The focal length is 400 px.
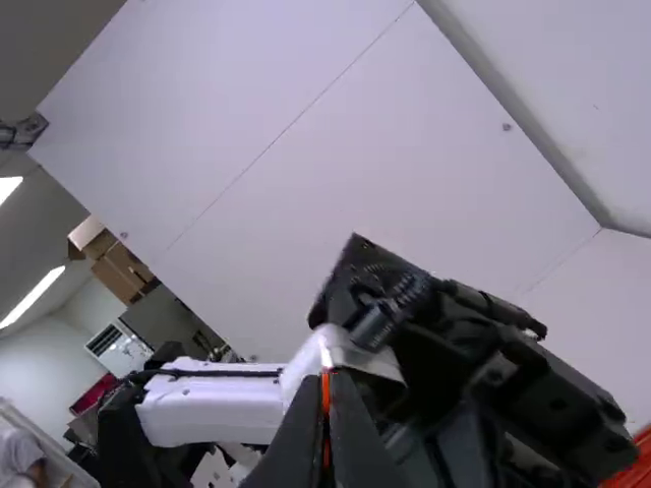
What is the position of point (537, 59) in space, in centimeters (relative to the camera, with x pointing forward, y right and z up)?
(65.1, 34.7, 31.2)

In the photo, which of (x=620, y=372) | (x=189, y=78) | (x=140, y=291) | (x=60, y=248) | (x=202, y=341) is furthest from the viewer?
(x=60, y=248)

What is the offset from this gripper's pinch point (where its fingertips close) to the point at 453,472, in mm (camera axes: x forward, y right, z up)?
(53, 47, -49)

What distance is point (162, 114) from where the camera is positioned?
804 millimetres

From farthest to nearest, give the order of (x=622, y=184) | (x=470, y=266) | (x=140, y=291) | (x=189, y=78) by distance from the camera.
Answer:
(x=140, y=291), (x=470, y=266), (x=189, y=78), (x=622, y=184)

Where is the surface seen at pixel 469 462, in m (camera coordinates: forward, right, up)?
(0.144, 0.052, -0.078)

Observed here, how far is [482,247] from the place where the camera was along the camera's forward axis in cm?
84.7

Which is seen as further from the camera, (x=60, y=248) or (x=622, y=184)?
(x=60, y=248)

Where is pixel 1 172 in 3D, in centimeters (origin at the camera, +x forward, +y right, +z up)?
(257.6, -212.2, 49.9)

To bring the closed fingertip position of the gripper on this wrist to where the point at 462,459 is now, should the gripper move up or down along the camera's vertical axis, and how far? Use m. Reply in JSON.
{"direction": "down", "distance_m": 0.043}

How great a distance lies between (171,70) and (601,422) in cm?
86.5

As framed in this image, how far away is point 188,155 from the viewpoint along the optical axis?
82.0 cm

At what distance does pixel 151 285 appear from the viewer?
2.787 metres

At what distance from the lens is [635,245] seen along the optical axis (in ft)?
2.411

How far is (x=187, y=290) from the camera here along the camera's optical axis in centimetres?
88.0

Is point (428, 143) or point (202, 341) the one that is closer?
point (428, 143)

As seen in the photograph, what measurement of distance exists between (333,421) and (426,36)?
84.7 cm

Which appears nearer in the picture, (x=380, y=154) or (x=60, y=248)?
(x=380, y=154)

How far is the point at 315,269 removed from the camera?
0.861 meters

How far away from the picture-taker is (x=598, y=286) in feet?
2.373

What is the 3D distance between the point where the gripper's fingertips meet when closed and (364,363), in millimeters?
62

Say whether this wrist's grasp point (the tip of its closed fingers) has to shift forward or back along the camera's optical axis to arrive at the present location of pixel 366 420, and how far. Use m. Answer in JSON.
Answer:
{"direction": "back", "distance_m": 0.026}

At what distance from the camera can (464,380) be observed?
170mm

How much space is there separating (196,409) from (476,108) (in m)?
0.749

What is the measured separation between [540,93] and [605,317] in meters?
0.407

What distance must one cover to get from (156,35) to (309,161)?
385mm

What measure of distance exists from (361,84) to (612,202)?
1.796 ft
